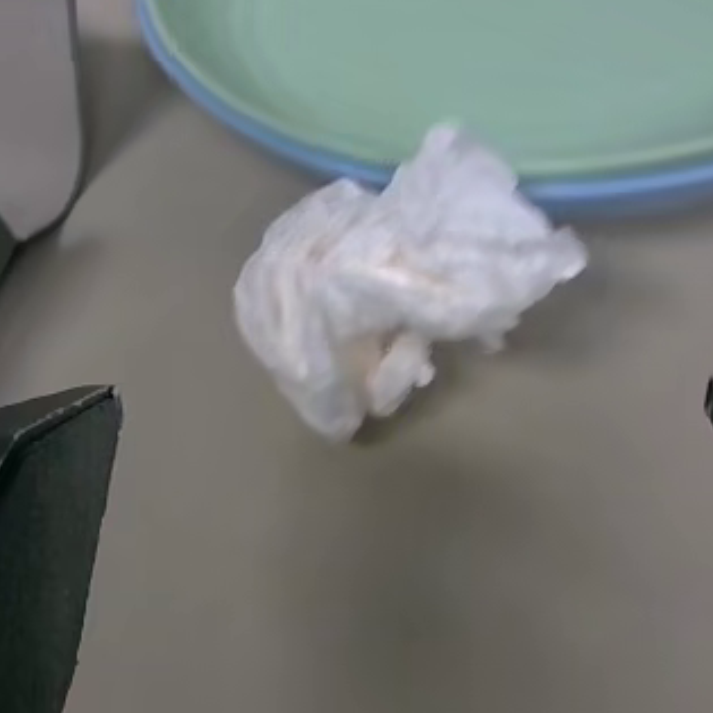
length (the small crumpled white tissue) - 5.1 cm
the light blue plate depth - 14.5 cm
